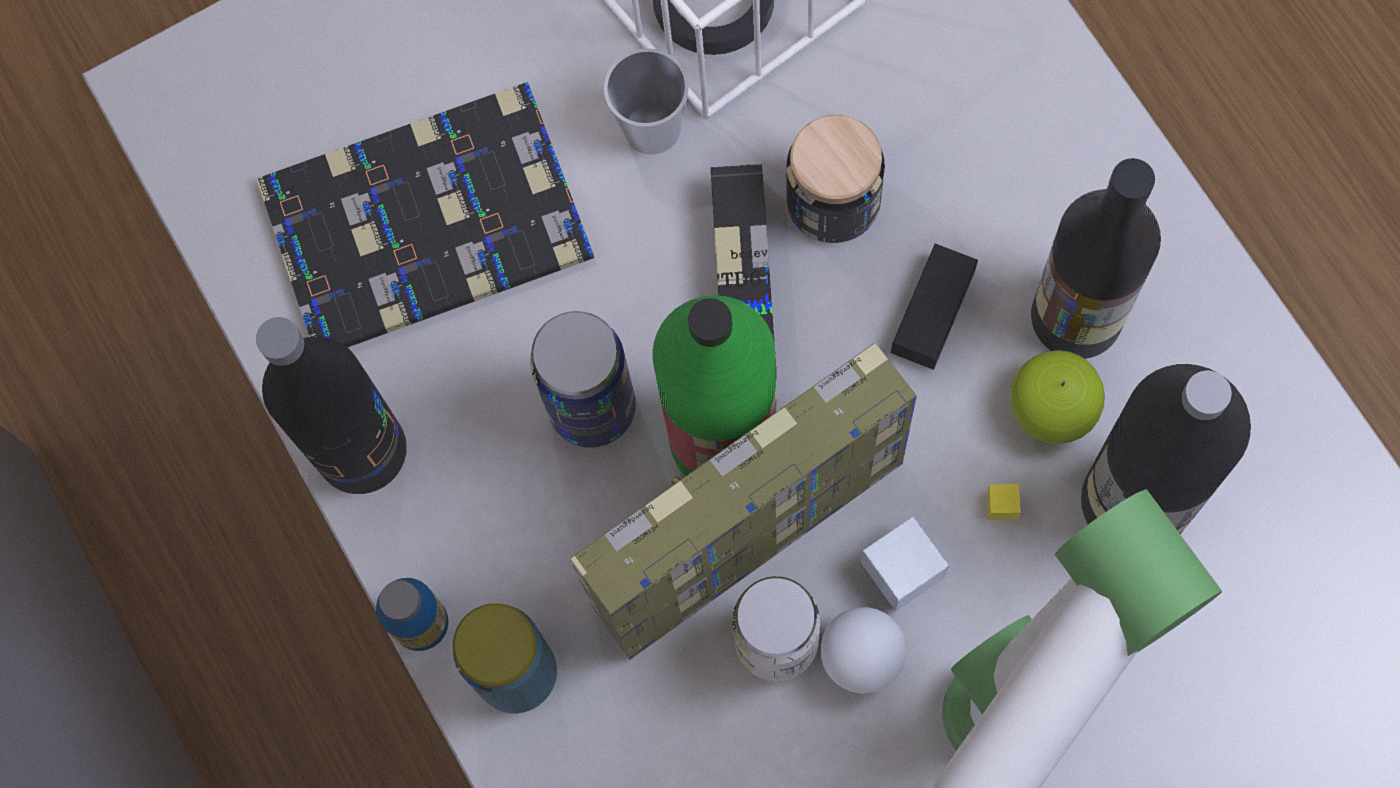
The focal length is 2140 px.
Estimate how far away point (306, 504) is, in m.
2.48
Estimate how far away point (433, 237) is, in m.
1.80
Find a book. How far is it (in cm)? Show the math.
Location: (424, 218)
Edges: (286, 268), (561, 170)
Size in pixels = √((561 - 286)² + (268 - 170)²) = 292 px
Actual size ≈ 24.5 cm
Distance from the camera = focal length · actual size / size in pixels = 2140 · 24.5 / 292 = 179.6 cm
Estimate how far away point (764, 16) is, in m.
1.83
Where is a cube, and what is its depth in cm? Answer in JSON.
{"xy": [1003, 501], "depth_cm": 170.5}
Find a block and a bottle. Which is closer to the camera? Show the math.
Block: at (904, 563), depth ≈ 166.9 cm
Bottle: at (1171, 444), depth ≈ 146.9 cm
Depths: 146.9 < 166.9
Answer: bottle
